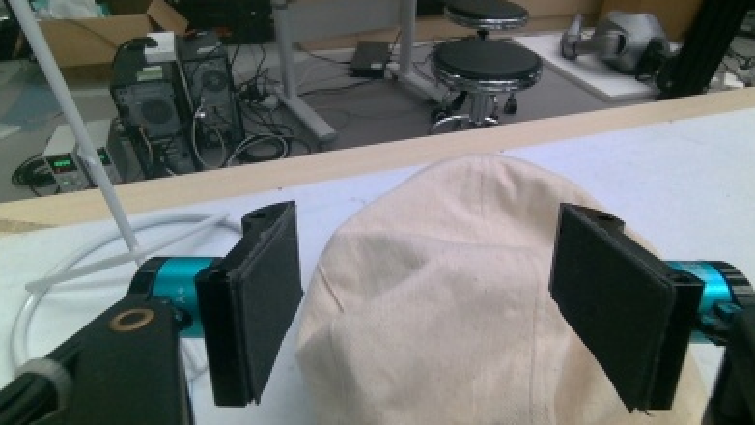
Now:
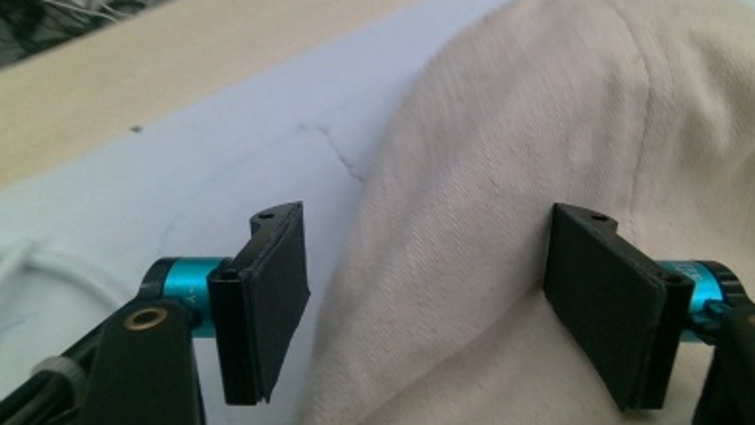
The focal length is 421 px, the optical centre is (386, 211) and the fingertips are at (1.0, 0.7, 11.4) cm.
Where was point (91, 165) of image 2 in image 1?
[258, 194]
